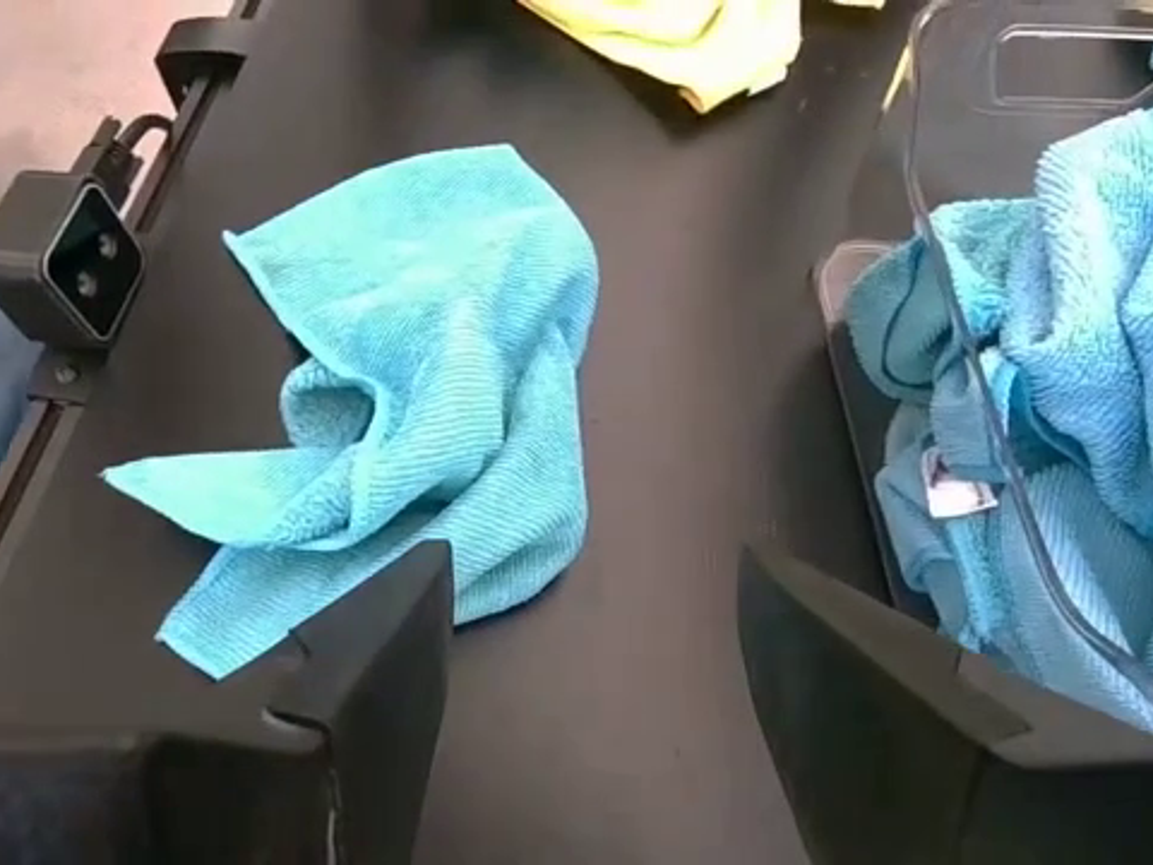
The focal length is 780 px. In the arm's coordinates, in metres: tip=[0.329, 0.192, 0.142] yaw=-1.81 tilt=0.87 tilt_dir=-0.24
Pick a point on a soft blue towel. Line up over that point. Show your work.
Soft blue towel: at (421, 272)
Spot straight below the gripper: (559, 734)
Offset right in the picture ≈ -0.048 m
Offset up in the picture ≈ 0.141 m
Picture right, in the arm's axes = (cos(yaw), sin(yaw)) = (cos(-1.81), sin(-1.81)) = (-0.237, -0.972)
Picture up, in the arm's axes = (-sin(yaw), cos(yaw)) = (0.972, -0.237)
Move = offset right × picture right + offset up × picture up = -0.048 × (-0.237, -0.972) + 0.141 × (0.972, -0.237) = (0.148, 0.013) m
Target = tip + move = (0.329, 0.192) + (0.148, 0.013) = (0.477, 0.205) m
Length of the move = √(0.148² + 0.013²) = 0.149 m
Lined up to begin with (within 0.02 m)? 0.149 ≥ 0.02, so no
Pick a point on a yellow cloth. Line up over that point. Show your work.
Yellow cloth: at (714, 46)
Spot straight below the gripper: (559, 734)
Offset right in the picture ≈ 0.077 m
Offset up in the picture ≈ 0.309 m
Picture right, in the arm's axes = (cos(yaw), sin(yaw)) = (cos(-1.81), sin(-1.81)) = (-0.237, -0.972)
Picture up, in the arm's axes = (-sin(yaw), cos(yaw)) = (0.972, -0.237)
Move = offset right × picture right + offset up × picture up = 0.077 × (-0.237, -0.972) + 0.309 × (0.972, -0.237) = (0.282, -0.148) m
Target = tip + move = (0.329, 0.192) + (0.282, -0.148) = (0.611, 0.044) m
Length of the move = √(0.282² + (-0.148)²) = 0.318 m
Lined up to begin with (within 0.02 m)? 0.318 ≥ 0.02, so no
